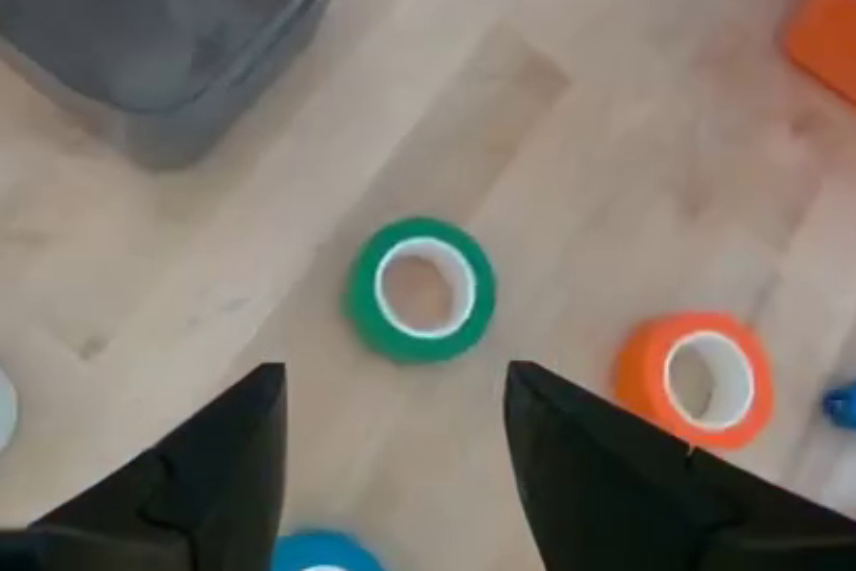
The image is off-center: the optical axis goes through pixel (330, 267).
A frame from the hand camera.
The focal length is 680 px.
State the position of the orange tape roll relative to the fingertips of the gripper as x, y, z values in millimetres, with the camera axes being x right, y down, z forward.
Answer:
(158, 11, 187)
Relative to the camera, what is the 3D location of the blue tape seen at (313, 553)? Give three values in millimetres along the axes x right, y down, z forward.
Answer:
(-6, 107, 252)
